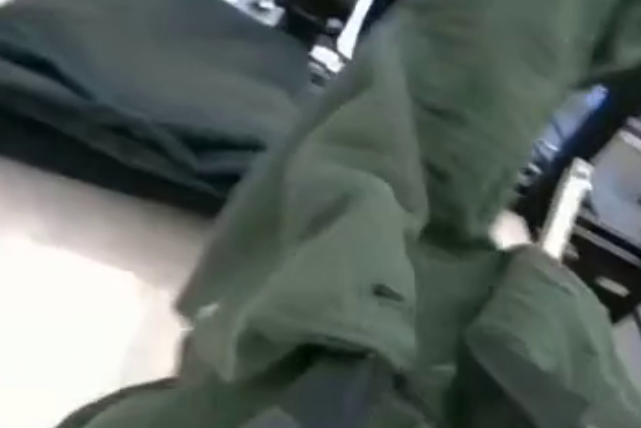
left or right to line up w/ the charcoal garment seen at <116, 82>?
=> left
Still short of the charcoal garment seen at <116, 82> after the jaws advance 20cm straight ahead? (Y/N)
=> Y
